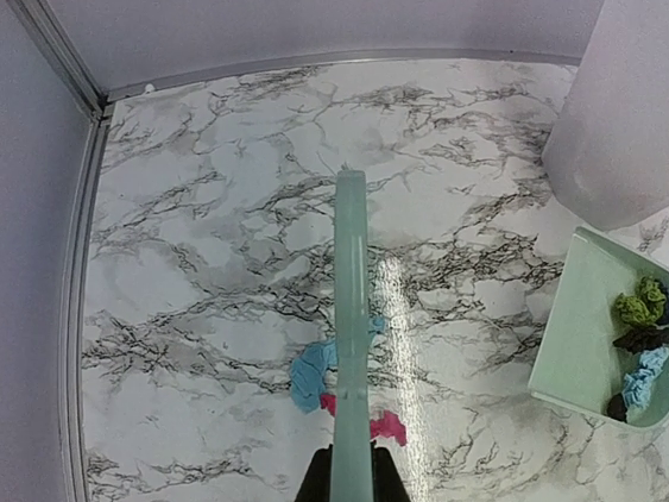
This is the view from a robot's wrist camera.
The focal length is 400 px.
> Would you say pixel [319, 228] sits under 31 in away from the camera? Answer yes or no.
yes
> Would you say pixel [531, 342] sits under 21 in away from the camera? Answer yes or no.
yes
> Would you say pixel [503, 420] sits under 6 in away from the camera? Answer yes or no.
no
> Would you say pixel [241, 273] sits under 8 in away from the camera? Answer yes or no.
no
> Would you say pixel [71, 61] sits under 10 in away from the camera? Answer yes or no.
no
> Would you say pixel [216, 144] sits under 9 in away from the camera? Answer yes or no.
no
